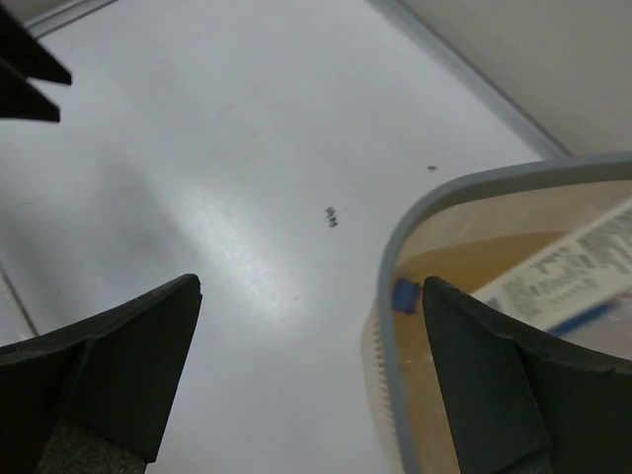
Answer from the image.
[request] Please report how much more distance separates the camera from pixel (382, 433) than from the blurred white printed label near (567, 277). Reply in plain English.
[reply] Subtracting the depth of the blurred white printed label near (567, 277) from that of pixel (382, 433) gives 22.4cm.
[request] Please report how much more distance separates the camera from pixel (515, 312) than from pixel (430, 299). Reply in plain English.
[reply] Subtracting the depth of pixel (430, 299) from that of pixel (515, 312) gives 9.3cm.
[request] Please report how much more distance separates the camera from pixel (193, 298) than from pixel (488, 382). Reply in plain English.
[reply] Subtracting the depth of pixel (488, 382) from that of pixel (193, 298) gives 5.2cm.
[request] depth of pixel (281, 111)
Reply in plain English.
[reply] The distance from the camera to pixel (281, 111) is 59.5cm.
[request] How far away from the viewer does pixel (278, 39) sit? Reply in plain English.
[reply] In camera coordinates, pixel (278, 39) has a depth of 64.3cm.
